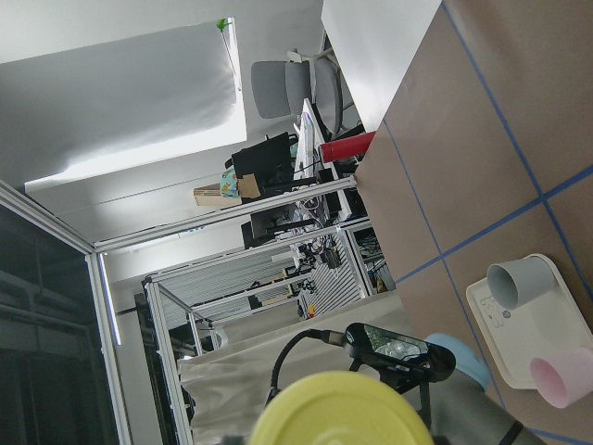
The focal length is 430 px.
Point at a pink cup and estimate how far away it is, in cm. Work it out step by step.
Position in the image: (562, 375)
Endpoints: (559, 354), (571, 402)
Apparent span = √((571 - 559)² + (402 - 354)²) = 49 px
Real span ≈ 6.9 cm
Distance = focal length · real span / apparent span = 430 · 6.9 / 49 = 60.6 cm
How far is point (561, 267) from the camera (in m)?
0.672
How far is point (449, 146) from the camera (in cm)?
88.7
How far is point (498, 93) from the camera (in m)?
0.701
